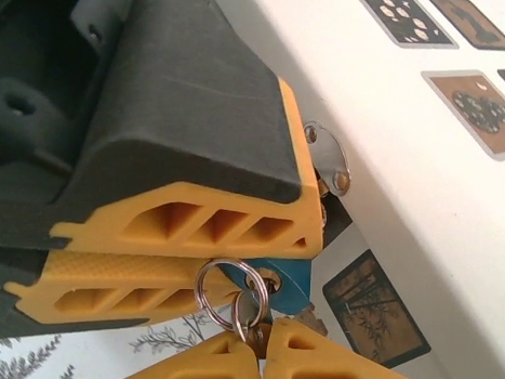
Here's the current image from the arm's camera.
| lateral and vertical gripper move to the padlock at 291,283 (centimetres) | right by 0.7; up by 1.0 |
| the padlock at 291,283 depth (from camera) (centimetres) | 9.8 |
